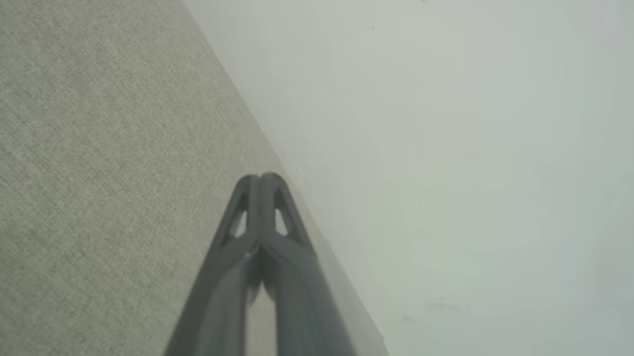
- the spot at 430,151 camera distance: 0.71 m
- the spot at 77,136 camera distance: 0.18 m
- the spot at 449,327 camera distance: 1.02 m
